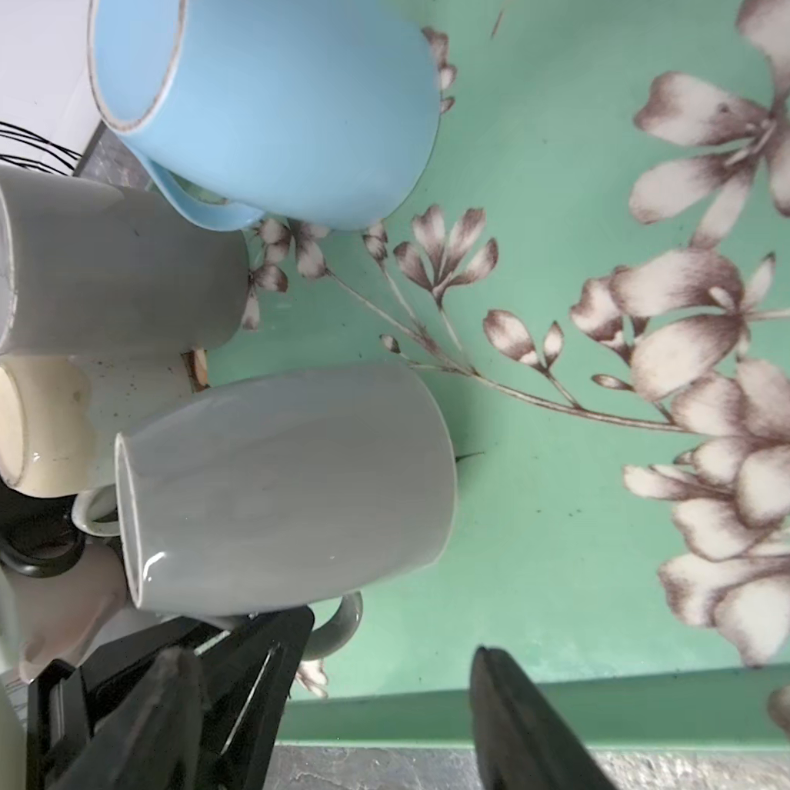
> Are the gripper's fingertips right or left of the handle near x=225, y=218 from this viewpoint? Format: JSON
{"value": "right"}
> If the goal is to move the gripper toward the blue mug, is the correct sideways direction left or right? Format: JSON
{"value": "left"}
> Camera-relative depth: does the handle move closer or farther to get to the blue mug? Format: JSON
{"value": "closer"}
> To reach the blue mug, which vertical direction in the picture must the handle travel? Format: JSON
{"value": "up"}
